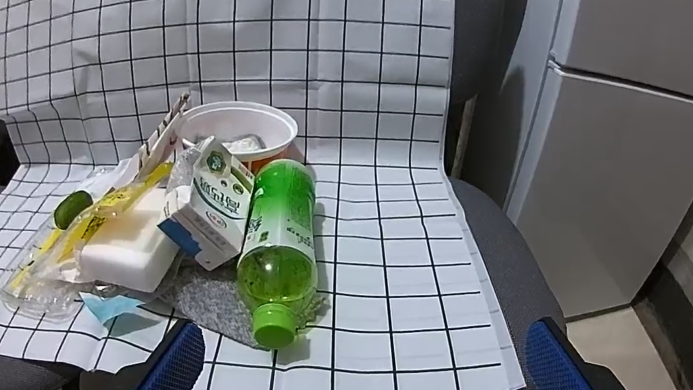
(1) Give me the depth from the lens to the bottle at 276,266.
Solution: 30.7cm
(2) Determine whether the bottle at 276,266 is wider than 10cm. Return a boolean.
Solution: false
